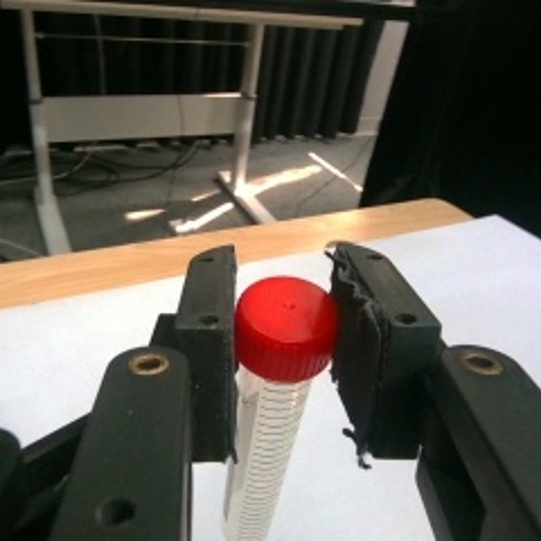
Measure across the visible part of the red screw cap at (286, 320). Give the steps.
True size: about 2.1 cm
Edges: (286, 278), (286, 382)
Apparent size = 382 - 278 = 104 px
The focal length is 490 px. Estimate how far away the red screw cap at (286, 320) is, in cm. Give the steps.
Distance from the camera = focal length * true size / apparent size = 490 * 2.1 / 104 = 9.9 cm
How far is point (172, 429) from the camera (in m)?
0.06
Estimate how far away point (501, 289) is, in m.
0.52
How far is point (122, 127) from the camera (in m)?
1.71
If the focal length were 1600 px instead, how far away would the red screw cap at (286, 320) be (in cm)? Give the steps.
Distance from the camera = focal length * true size / apparent size = 1600 * 2.1 / 104 = 32.3 cm
